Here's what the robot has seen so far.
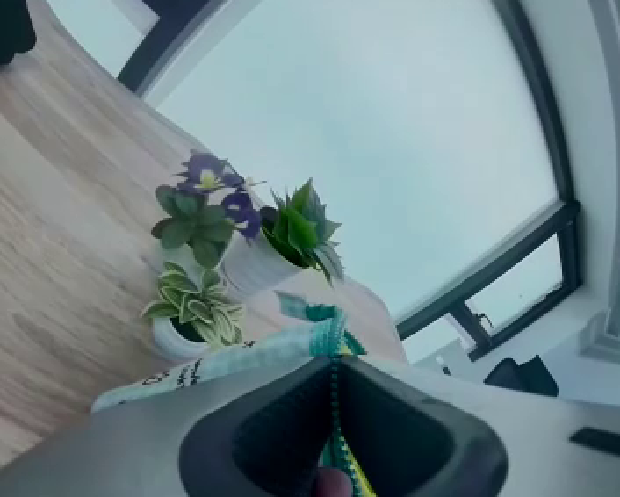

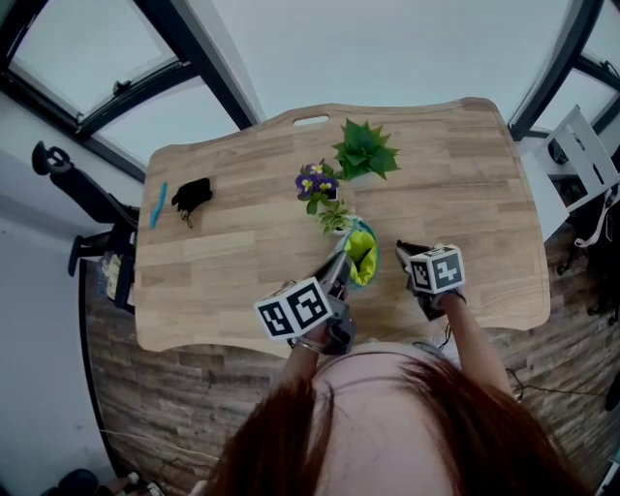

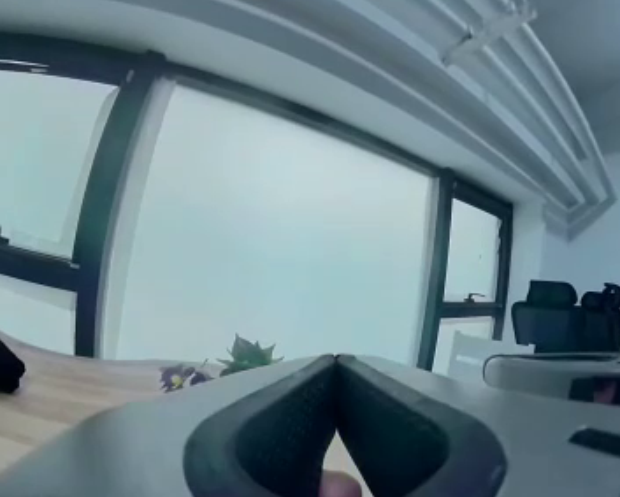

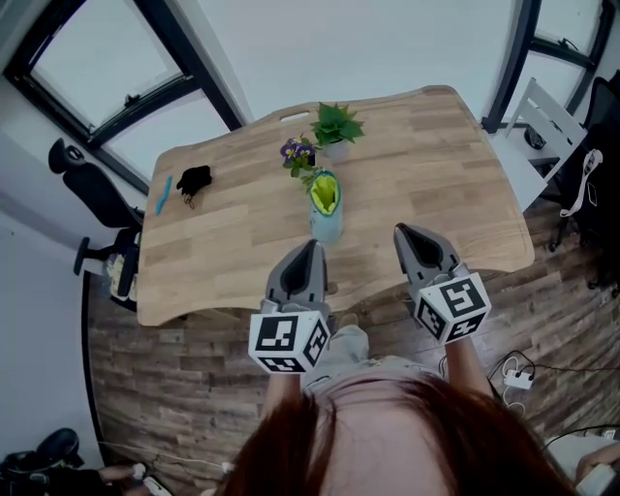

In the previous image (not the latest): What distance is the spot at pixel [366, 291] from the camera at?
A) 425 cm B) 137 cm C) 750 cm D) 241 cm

B)

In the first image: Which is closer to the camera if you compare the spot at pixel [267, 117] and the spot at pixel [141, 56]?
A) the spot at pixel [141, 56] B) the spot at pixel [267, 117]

A)

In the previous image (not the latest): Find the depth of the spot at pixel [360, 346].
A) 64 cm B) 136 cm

B)

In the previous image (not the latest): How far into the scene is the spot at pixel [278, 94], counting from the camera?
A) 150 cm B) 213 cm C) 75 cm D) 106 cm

D)

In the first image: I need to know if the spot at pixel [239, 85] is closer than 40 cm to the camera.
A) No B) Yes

A)

